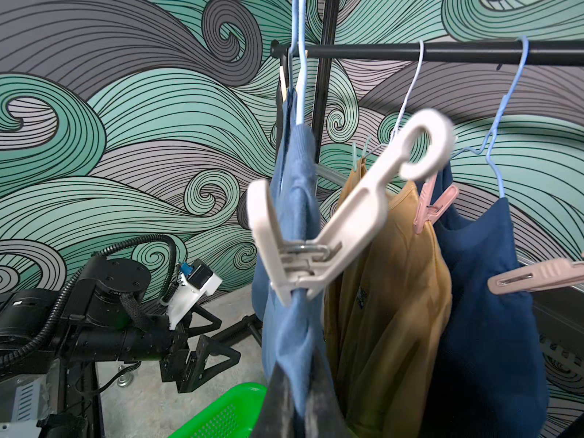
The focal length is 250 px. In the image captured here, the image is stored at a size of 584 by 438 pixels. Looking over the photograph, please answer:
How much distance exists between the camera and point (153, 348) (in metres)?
0.336

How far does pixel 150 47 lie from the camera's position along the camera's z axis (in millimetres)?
486

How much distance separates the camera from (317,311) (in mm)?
84

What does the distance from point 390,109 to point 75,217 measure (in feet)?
2.529

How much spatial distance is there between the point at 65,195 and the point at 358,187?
65.3cm

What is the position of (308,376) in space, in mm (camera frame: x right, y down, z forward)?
(5, 42, 71)

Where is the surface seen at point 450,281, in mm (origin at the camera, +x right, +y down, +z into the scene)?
(143, 53, 220)

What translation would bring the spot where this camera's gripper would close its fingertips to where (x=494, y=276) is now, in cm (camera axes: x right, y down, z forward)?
(16.1, -0.7, 10.0)

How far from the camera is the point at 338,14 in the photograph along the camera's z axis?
2.255 feet

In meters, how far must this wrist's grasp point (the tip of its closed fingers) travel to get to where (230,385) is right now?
0.623

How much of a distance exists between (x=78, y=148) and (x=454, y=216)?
65.6 cm

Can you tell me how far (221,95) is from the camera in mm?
614

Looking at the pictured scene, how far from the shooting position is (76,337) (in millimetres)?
292

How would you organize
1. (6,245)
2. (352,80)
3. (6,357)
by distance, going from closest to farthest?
(6,357) < (6,245) < (352,80)

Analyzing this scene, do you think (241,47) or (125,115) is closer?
(125,115)

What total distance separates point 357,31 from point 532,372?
2.476 feet

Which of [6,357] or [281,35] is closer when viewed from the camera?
[6,357]

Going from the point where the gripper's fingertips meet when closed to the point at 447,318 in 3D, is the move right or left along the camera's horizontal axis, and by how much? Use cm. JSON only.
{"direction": "right", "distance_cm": 14.0}

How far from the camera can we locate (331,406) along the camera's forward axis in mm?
67

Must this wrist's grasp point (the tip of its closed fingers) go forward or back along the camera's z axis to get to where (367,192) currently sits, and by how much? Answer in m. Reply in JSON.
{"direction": "back", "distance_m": 0.027}

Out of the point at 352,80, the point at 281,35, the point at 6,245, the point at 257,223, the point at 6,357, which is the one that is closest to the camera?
the point at 257,223

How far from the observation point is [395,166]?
0.062 m

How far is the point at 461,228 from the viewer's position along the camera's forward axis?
0.864ft

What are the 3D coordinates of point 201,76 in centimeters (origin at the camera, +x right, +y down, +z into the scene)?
(-20.7, -30.7, 56.6)

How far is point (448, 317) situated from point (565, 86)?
0.458 metres

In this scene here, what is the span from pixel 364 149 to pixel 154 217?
599mm

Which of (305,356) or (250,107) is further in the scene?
(250,107)
